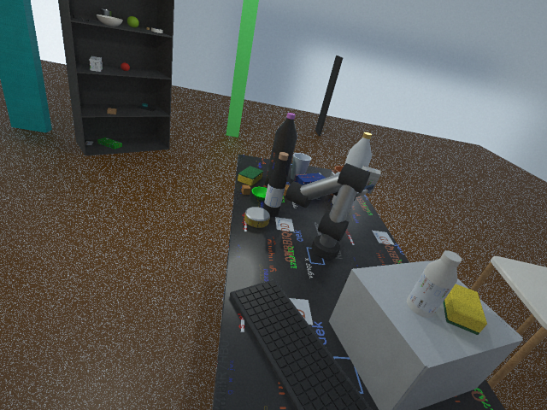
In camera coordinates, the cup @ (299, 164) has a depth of 1349 millimetres.
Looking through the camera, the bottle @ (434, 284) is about 546 millimetres away.
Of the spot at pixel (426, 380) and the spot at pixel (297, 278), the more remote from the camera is the spot at pixel (297, 278).
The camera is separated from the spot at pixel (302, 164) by 1347 millimetres.
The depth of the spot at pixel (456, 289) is 617 millimetres.
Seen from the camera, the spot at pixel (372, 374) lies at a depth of 602 millimetres.
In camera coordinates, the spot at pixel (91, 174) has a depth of 2243 millimetres.
